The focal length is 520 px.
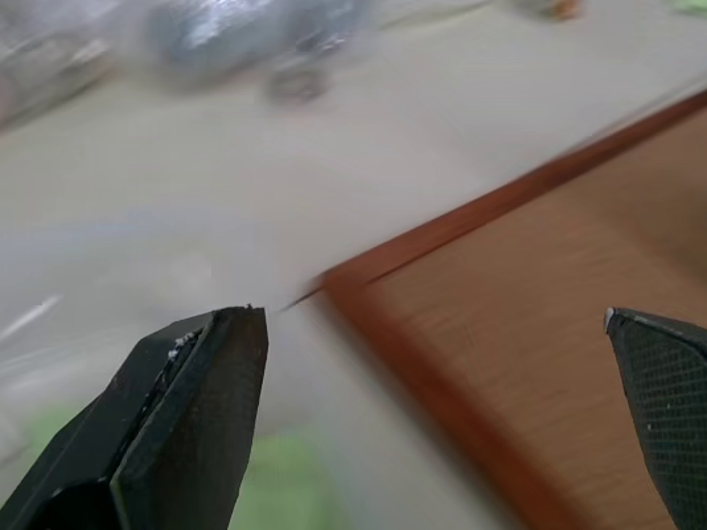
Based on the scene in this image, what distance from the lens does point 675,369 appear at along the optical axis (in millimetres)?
77

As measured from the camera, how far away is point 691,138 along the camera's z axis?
1.186ft

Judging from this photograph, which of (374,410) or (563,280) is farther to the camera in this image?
(563,280)

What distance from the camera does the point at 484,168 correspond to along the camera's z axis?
0.337 meters

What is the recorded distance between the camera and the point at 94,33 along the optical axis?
0.358 meters

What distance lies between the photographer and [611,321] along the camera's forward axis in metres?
0.099

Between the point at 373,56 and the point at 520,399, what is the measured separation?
12.94 inches

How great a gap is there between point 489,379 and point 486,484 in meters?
0.043

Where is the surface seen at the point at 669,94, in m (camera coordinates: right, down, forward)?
(0.260, -0.141, 0.419)

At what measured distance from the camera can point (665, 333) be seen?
80 mm

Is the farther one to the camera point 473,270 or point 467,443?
point 473,270

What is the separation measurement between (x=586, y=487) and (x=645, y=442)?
11.6 centimetres

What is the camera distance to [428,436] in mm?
207

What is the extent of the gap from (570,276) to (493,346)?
6.6 cm

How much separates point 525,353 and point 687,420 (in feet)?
0.512

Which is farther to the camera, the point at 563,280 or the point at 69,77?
the point at 69,77

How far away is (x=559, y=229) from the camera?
0.941 ft

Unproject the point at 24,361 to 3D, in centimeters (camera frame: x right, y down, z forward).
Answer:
(-14.2, 4.2, 23.0)

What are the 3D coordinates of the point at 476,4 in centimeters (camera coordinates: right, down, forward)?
(12.0, -25.5, 51.3)

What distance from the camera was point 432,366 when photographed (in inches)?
8.84

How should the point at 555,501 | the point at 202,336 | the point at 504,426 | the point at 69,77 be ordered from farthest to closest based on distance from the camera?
the point at 69,77, the point at 504,426, the point at 555,501, the point at 202,336

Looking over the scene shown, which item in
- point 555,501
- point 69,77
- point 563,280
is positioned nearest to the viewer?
point 555,501
